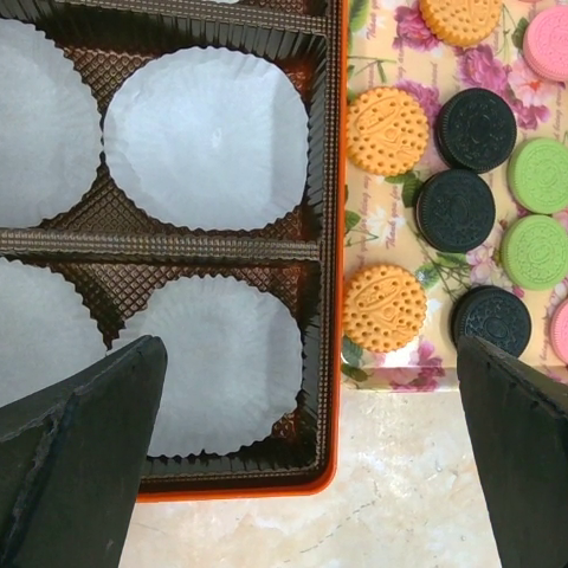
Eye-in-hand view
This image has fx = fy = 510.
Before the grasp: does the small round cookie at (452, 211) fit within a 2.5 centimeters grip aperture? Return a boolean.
false
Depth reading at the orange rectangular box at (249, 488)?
Looks like 22.3 centimeters.
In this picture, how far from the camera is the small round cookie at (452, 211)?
Maybe 28.0 centimeters.
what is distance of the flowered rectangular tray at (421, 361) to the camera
The depth is 29.2 centimeters.
